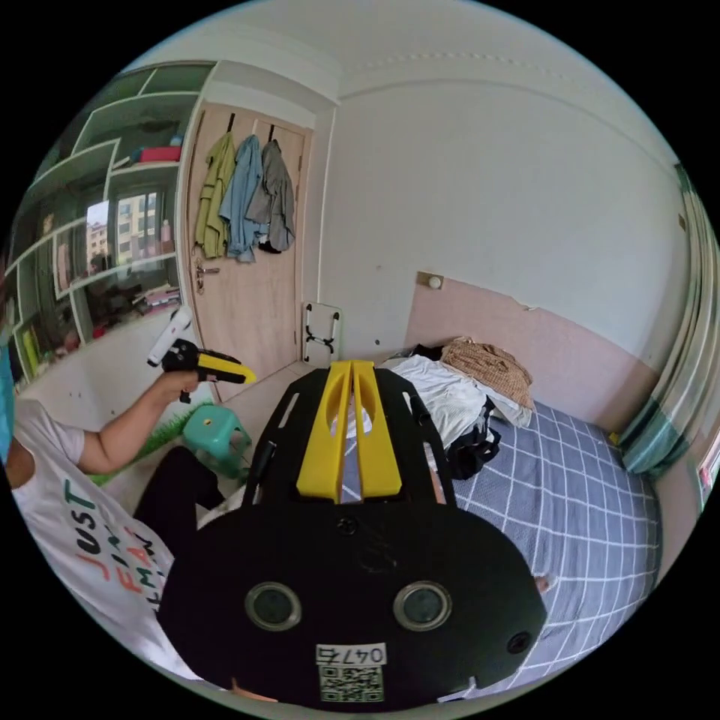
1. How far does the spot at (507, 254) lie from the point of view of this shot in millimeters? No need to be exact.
roughly 936 millimetres
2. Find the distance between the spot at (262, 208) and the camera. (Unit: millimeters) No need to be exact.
roughly 1069 millimetres
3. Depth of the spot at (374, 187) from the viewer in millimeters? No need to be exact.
roughly 1169 millimetres
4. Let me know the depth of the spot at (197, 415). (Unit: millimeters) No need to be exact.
roughly 1006 millimetres
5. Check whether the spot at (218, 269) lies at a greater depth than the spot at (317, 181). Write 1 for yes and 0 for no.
0
